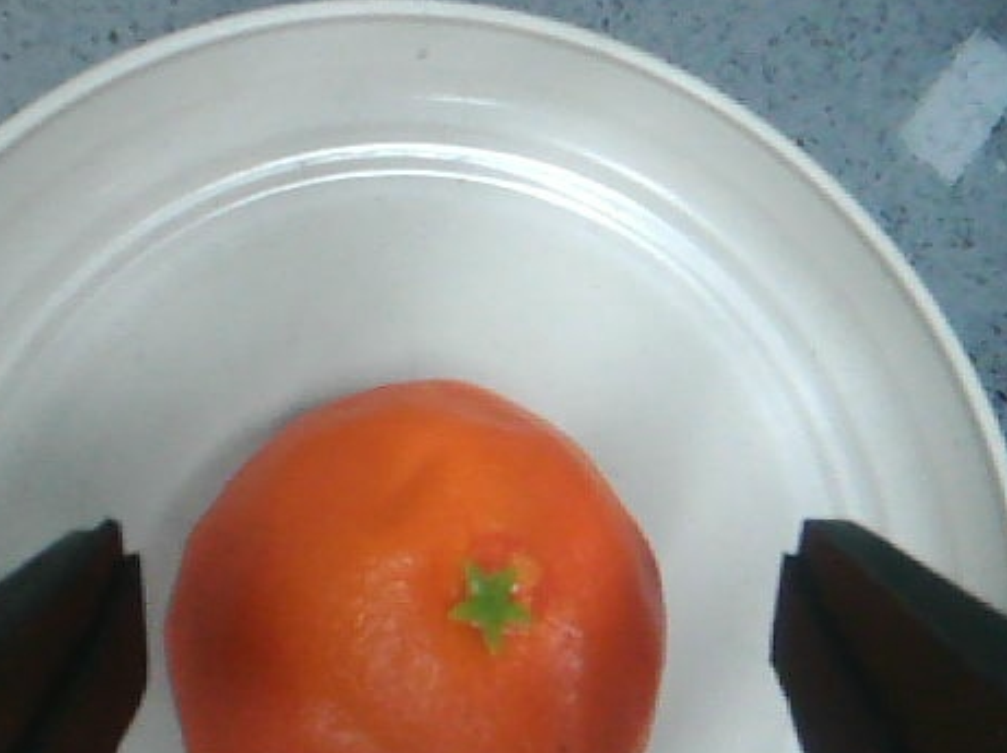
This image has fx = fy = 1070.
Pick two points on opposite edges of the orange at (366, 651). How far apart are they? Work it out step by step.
True size: about 6.4 cm
Edges: (176, 687), (661, 596)
Apparent size = sqrt((661 - 176)^2 + (687 - 596)^2) = 493 px
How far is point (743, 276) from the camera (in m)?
0.21
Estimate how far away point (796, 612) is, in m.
0.11
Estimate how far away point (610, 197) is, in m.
0.21
